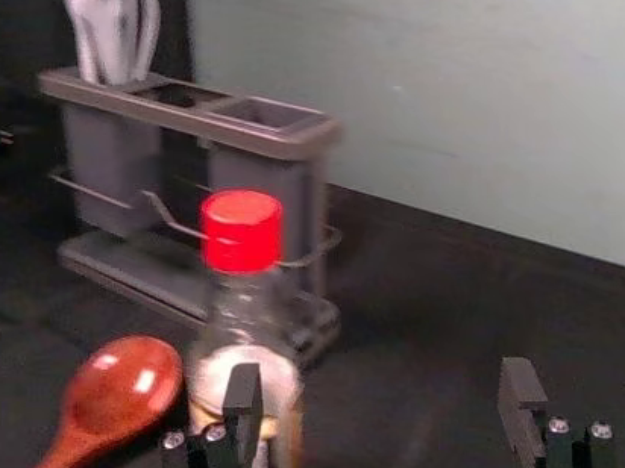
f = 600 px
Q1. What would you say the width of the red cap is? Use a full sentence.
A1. In reality, the red cap is 28 mm wide.

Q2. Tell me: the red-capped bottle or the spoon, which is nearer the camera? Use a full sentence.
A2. Weighing the red-capped bottle against the spoon for camera distance, the nearer is the red-capped bottle.

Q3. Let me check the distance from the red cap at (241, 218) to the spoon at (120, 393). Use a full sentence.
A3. The straight-line distance between the red cap at (241, 218) and the spoon at (120, 393) is 196 mm.

